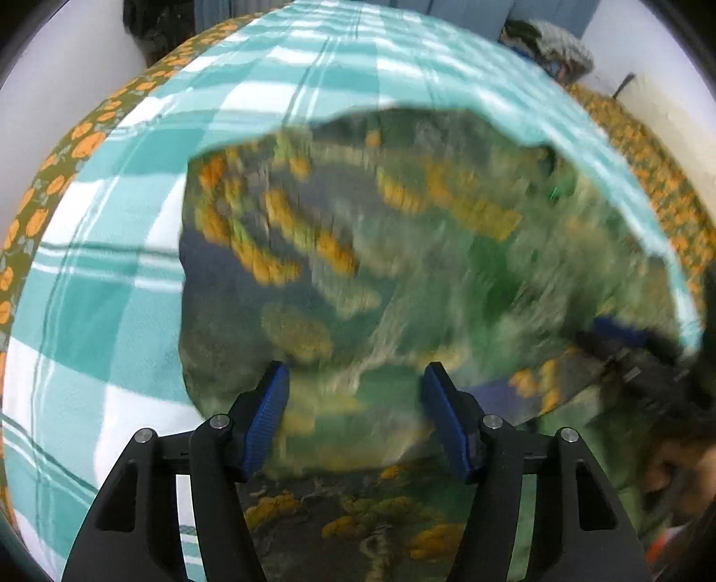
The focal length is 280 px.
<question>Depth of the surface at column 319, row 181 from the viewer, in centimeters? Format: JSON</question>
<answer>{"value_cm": 15.0}</answer>
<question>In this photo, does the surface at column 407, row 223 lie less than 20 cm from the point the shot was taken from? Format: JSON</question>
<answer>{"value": true}</answer>
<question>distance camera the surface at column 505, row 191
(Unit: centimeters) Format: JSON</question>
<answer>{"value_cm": 18.5}</answer>
